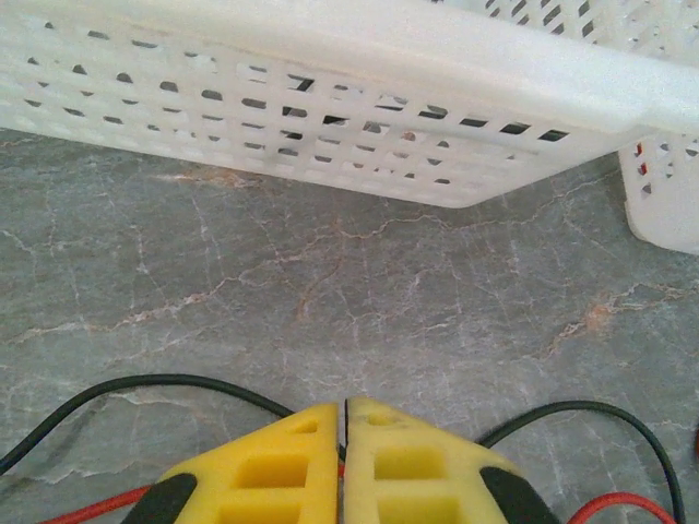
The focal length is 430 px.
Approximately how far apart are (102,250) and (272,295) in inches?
2.35

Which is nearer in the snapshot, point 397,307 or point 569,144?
point 569,144

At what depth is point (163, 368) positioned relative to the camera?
0.446ft

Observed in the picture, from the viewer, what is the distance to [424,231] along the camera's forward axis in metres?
0.18

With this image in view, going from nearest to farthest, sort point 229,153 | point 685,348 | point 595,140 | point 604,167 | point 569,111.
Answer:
point 569,111
point 595,140
point 229,153
point 685,348
point 604,167

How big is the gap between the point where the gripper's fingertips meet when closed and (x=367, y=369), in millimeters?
57

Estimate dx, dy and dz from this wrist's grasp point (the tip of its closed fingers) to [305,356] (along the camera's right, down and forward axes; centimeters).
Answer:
(-1.5, -0.3, 5.3)

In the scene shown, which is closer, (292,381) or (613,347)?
(292,381)

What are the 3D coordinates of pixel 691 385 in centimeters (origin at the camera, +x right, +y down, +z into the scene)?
(14.4, 5.1, 17.6)

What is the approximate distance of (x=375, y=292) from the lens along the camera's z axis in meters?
0.16

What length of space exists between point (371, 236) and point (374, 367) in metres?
0.05

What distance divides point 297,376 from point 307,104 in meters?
0.09

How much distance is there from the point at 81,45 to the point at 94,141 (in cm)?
6.5

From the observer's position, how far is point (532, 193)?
0.20 metres

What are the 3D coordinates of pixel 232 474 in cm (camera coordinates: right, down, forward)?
(-1.6, 3.1, 6.3)

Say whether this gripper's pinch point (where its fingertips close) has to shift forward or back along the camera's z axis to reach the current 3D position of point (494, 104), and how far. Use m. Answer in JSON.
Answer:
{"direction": "back", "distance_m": 0.024}

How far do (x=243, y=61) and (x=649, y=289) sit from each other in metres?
0.20

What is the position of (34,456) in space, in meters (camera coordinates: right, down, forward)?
(-0.088, 0.055, 0.120)

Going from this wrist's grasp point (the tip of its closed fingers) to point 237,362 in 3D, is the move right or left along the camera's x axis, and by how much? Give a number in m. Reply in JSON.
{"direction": "left", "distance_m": 0.036}

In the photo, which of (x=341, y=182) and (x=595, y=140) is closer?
(x=595, y=140)

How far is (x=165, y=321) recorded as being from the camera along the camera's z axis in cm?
14.1

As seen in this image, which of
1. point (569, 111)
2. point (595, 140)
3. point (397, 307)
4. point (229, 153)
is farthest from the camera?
point (397, 307)

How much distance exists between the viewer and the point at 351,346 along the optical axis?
0.15 m

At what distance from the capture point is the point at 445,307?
16.5 cm

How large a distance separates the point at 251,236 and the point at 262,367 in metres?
0.05

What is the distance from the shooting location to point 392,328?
0.517ft

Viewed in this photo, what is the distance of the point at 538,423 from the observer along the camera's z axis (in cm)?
15.6
